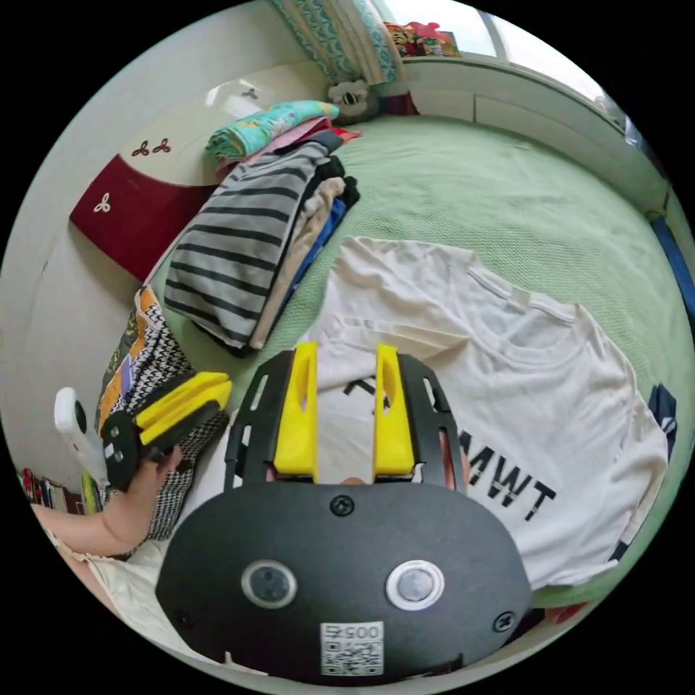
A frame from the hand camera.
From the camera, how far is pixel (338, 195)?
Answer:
About 29 cm.
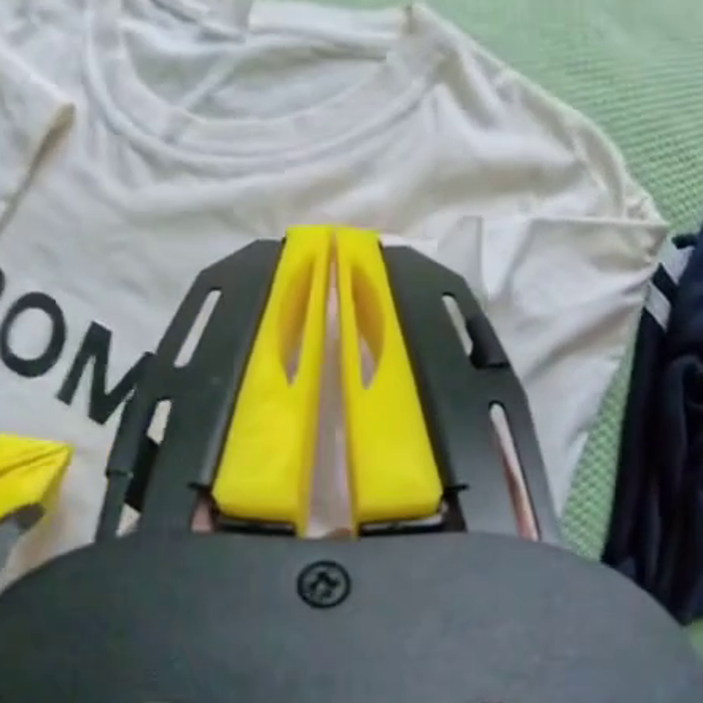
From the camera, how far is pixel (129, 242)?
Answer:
About 19 cm.
